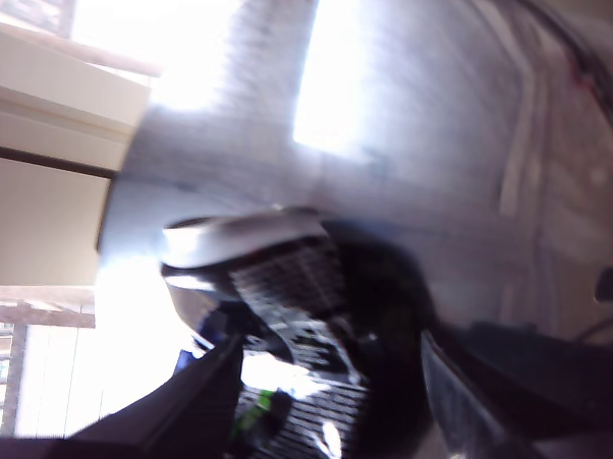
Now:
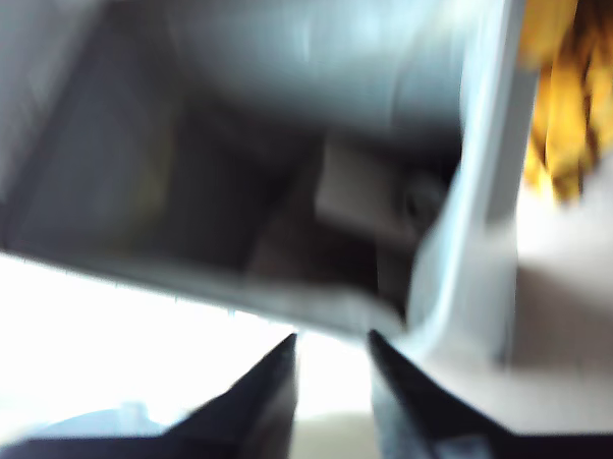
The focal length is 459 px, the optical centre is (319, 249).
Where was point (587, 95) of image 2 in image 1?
out of view
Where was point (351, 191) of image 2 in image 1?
out of view
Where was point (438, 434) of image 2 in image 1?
on the gripper
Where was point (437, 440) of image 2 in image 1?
on the gripper
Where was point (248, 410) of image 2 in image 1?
on the gripper
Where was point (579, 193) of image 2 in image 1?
out of view
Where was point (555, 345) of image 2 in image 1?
out of view
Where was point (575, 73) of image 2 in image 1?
out of view
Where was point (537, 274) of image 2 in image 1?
out of view
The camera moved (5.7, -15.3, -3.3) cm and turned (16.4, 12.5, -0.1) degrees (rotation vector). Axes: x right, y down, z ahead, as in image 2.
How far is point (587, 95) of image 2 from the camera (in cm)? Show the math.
In image 1: out of view, so can't triangulate
Estimated depth ~ 82.7 cm
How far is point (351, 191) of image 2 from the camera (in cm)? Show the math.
In image 1: out of view, so can't triangulate
Estimated depth ~ 44.8 cm
